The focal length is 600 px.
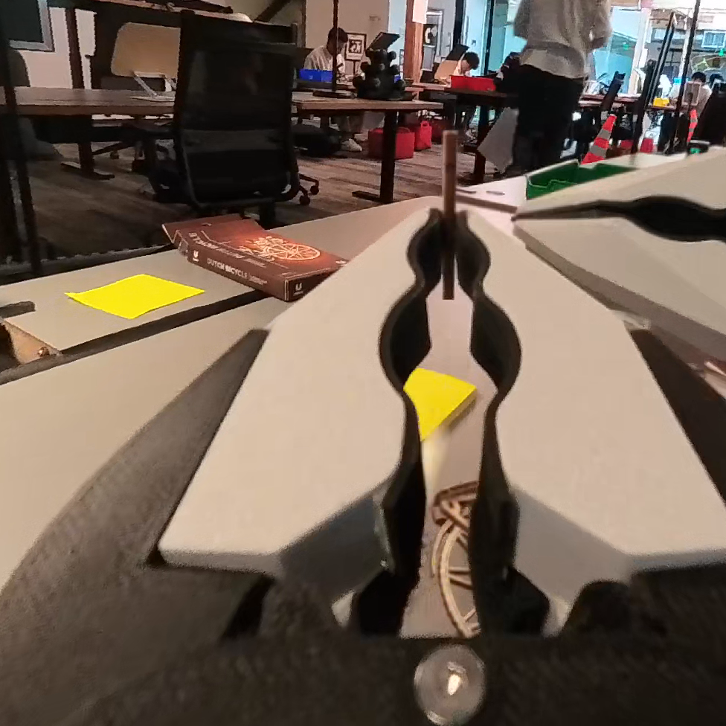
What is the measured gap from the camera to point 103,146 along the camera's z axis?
496.9 centimetres

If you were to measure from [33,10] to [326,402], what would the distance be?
2213 millimetres

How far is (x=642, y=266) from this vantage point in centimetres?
13.3

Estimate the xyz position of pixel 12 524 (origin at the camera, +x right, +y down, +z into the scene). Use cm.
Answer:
(-14.9, 6.5, 30.9)

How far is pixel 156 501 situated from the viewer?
0.077 metres

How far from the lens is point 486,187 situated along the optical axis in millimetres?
1051

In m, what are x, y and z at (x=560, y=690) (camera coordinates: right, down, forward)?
(0.017, 0.026, 0.052)

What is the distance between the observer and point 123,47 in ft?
7.942

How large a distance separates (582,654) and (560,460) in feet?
0.081

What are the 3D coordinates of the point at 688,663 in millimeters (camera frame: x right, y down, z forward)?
(29, 25, 52)

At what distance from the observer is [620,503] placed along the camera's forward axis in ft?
0.225

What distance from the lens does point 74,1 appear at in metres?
3.633

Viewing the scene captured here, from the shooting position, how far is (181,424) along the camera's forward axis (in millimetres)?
86

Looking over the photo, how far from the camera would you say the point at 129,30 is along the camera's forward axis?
2386 millimetres
